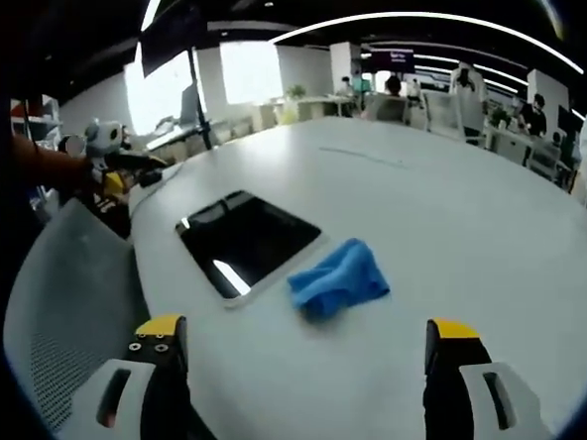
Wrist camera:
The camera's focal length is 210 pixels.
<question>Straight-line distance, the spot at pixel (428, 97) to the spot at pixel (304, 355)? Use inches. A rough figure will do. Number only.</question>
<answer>81</answer>
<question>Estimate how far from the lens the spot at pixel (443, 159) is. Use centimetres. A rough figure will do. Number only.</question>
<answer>51</answer>
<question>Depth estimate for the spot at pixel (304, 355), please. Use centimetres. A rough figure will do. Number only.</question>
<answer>15</answer>
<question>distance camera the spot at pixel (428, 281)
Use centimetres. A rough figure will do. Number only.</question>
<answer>19</answer>
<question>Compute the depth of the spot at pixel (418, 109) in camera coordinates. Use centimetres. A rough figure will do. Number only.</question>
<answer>211</answer>
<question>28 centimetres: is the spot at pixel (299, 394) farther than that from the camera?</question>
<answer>no</answer>
